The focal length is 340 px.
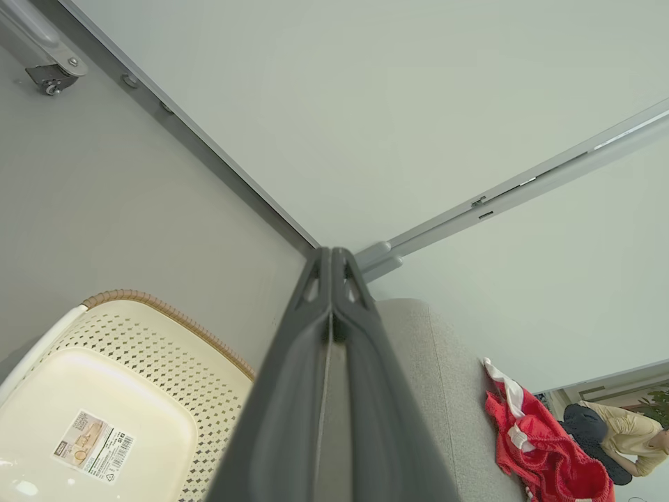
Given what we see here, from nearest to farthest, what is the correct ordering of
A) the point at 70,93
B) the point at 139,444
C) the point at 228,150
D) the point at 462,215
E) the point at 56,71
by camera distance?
the point at 139,444
the point at 56,71
the point at 70,93
the point at 228,150
the point at 462,215

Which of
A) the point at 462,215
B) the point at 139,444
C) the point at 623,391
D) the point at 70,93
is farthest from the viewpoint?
the point at 623,391

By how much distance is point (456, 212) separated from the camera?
84.7 centimetres

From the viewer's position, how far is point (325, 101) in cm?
67.5

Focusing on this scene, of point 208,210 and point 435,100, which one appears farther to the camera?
point 208,210

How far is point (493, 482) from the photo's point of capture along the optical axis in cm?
48.4

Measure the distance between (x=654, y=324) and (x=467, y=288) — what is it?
643mm

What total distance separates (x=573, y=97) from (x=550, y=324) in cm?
73.8

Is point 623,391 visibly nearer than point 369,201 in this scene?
No

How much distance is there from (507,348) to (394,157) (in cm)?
85.1

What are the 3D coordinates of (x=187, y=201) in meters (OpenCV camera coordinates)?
(-0.313, -0.107, 0.716)

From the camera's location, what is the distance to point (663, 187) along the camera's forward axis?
767 millimetres

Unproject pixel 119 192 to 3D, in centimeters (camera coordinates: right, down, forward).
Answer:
(-38.5, -10.6, 59.1)

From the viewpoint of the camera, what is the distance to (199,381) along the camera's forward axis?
19.39 inches

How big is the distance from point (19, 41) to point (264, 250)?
60.0 cm

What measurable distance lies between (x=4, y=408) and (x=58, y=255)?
0.689 ft

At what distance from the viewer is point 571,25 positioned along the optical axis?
56.9 centimetres

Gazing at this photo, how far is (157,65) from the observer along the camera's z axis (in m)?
0.637

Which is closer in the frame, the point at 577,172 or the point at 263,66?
the point at 263,66

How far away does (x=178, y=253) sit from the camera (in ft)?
2.113

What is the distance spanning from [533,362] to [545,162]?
825 mm

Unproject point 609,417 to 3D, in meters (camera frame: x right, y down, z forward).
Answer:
(2.248, 1.367, 2.825)

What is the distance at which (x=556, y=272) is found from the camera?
0.961 m
